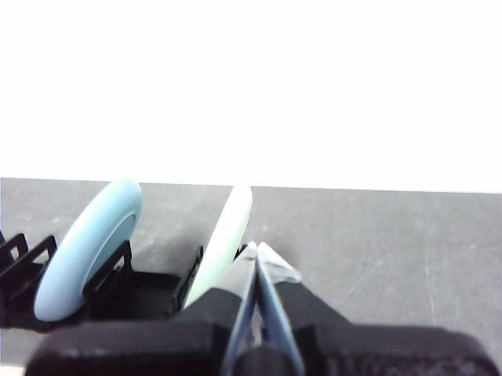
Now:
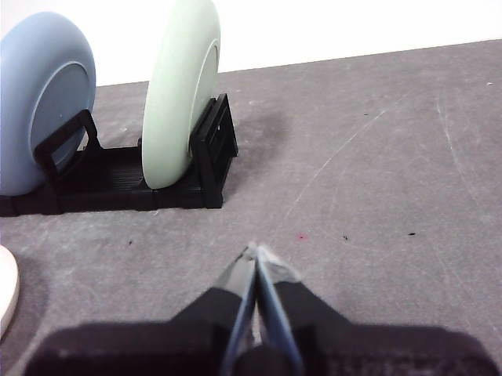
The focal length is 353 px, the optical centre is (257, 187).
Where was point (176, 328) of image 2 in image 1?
on the gripper
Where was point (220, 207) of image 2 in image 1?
hidden
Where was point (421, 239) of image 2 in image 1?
out of view
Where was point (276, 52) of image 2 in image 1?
[290, 175]
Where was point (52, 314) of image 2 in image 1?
out of view
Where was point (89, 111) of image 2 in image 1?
[129, 241]
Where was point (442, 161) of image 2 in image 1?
hidden
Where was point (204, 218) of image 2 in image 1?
hidden
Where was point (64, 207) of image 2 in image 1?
hidden
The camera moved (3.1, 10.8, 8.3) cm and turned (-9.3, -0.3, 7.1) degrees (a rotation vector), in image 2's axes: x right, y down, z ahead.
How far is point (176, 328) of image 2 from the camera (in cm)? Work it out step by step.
Same point in image 1: it moves with the camera, so can't triangulate
Estimated depth ≈ 5.7 cm
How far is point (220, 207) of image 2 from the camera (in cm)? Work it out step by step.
Same point in image 1: hidden, so can't triangulate
Estimated depth ≈ 36.0 cm
